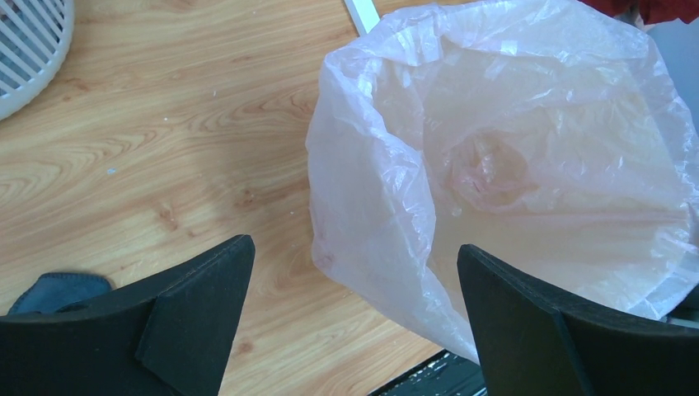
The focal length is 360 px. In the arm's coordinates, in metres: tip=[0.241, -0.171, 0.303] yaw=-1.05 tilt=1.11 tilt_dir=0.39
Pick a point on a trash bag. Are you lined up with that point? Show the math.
Trash bag: at (501, 139)
Where the gripper would land, going straight down: (297, 267)
Error right in the image ~ 0.167 m
Error up in the image ~ 0.115 m
Image right, in the arm's axes = (cos(yaw), sin(yaw)) = (cos(-1.05), sin(-1.05)) = (0.498, -0.867)
Image up, in the arm's axes = (-sin(yaw), cos(yaw)) = (0.867, 0.498)
Move = error right * image right + error up * image up = 0.167 * (0.498, -0.867) + 0.115 * (0.867, 0.498) = (0.183, -0.088) m
Goal = tip + move = (0.241, -0.171) + (0.183, -0.088) = (0.424, -0.259) m
Length of the move = sqrt(0.183**2 + (-0.088)**2) = 0.203 m
Lined up (within 0.02 m)? 0.203 >= 0.02, so no
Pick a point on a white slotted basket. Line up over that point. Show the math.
White slotted basket: at (37, 21)
Where the gripper would land, going straight down: (297, 267)
Error right in the image ~ -0.248 m
Error up in the image ~ 0.205 m
Image right, in the arm's axes = (cos(yaw), sin(yaw)) = (cos(-1.05), sin(-1.05)) = (0.498, -0.867)
Image up, in the arm's axes = (-sin(yaw), cos(yaw)) = (0.867, 0.498)
Move = error right * image right + error up * image up = -0.248 * (0.498, -0.867) + 0.205 * (0.867, 0.498) = (0.054, 0.317) m
Goal = tip + move = (0.241, -0.171) + (0.054, 0.317) = (0.295, 0.146) m
Length of the move = sqrt(0.054**2 + 0.317**2) = 0.322 m
Lined up before moving (within 0.02 m)? 0.322 >= 0.02, so no
